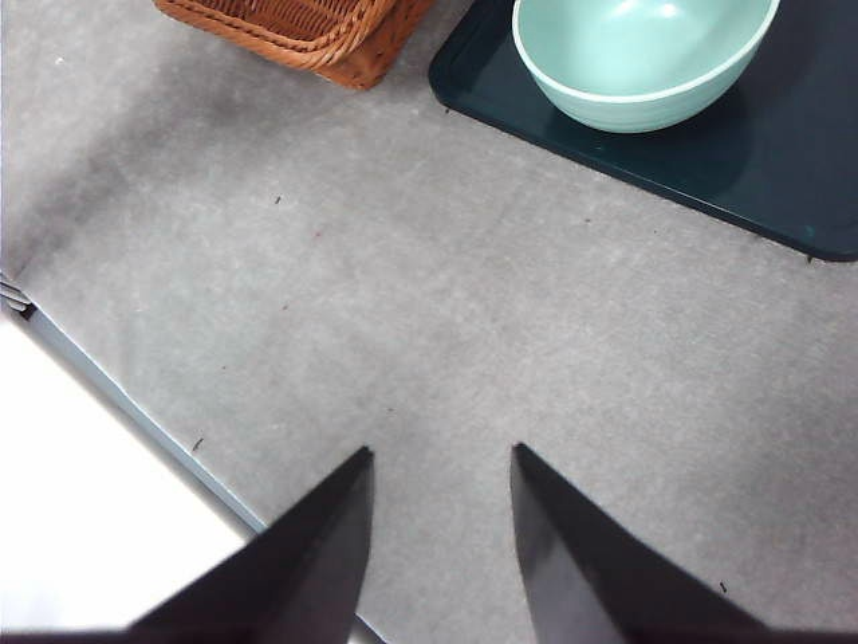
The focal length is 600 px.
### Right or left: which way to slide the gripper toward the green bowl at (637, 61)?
Right

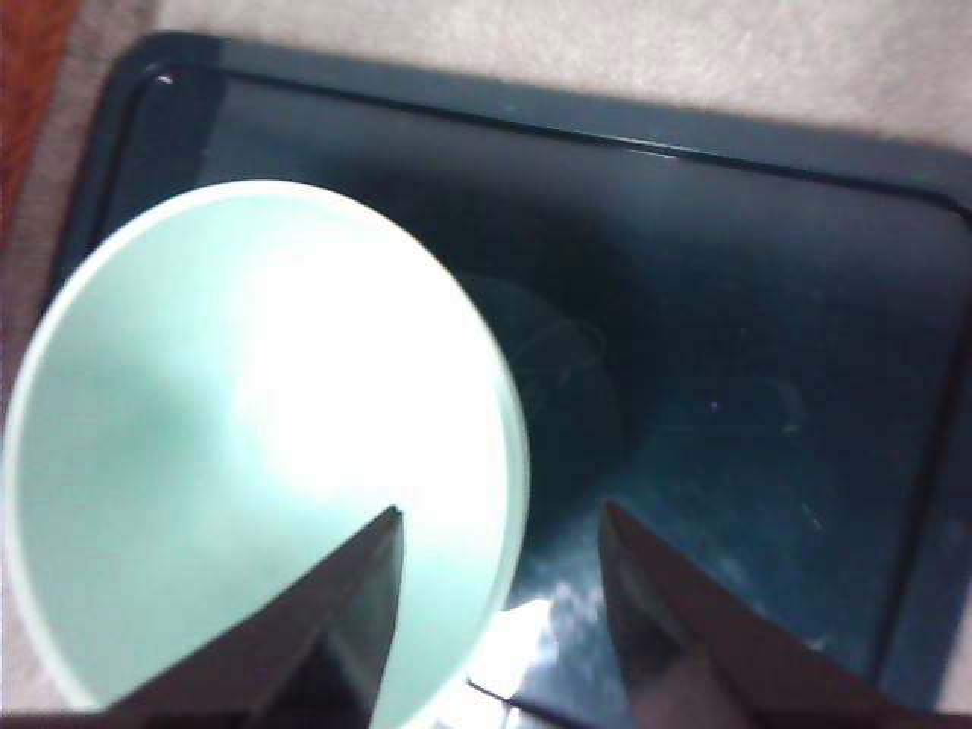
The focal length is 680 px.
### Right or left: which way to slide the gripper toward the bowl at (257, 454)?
Left

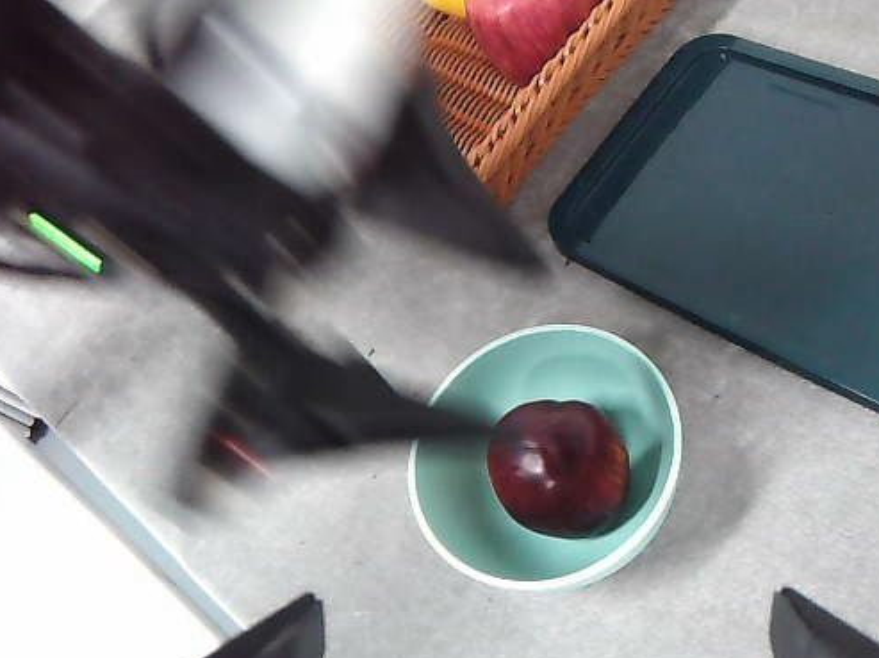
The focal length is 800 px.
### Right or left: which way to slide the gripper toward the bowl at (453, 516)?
Left

